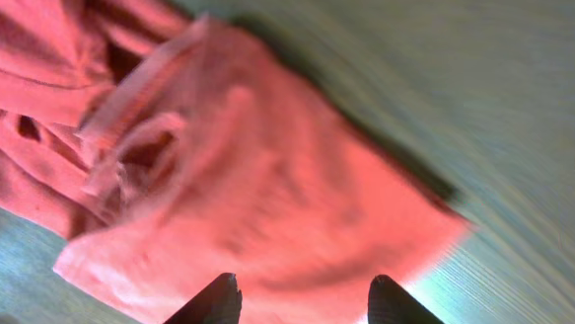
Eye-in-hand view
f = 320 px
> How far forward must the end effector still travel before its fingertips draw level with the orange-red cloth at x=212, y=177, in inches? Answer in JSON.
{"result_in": 4}
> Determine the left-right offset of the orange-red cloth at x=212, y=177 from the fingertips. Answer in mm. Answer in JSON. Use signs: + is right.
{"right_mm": -54}
